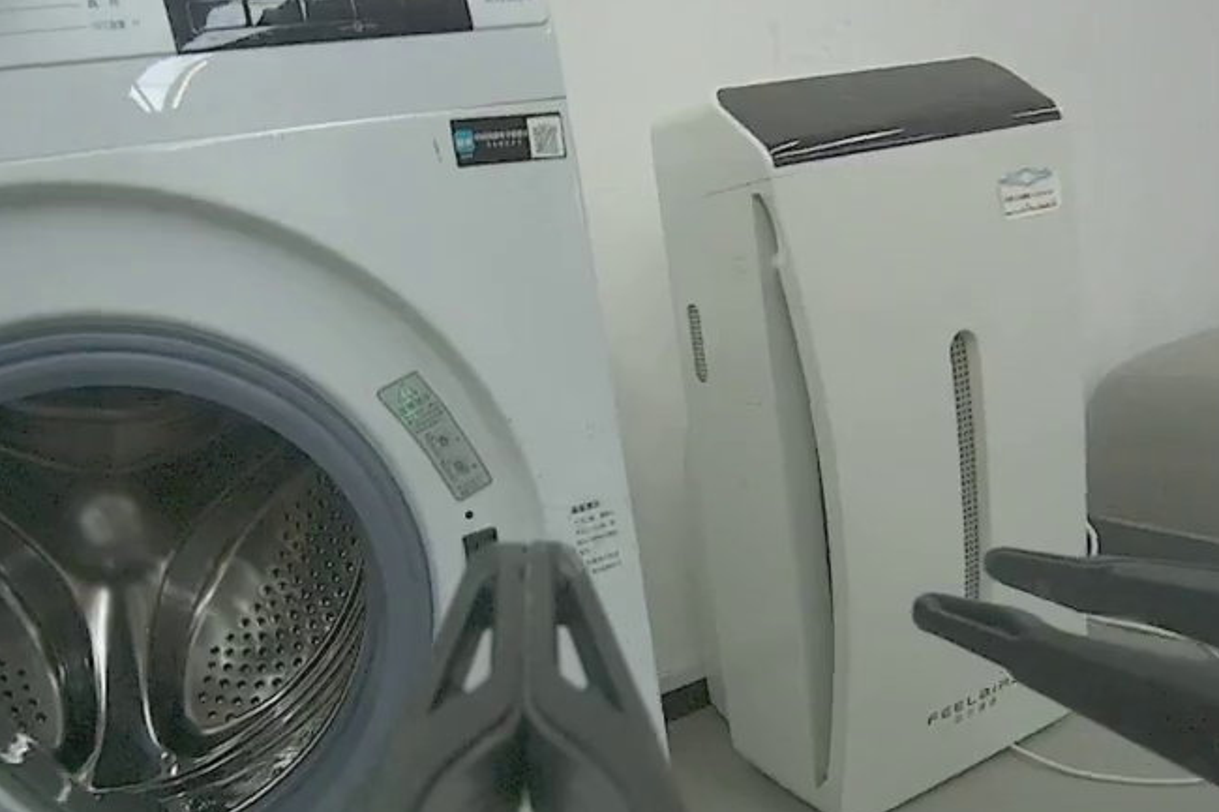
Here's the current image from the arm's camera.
The white appliance near x=863, y=207 has a depth from the camera of 786 mm.
Lengthwise, the white appliance near x=863, y=207 comes in at around 742 mm.
The white appliance near x=863, y=207 is approximately 407 mm in width.
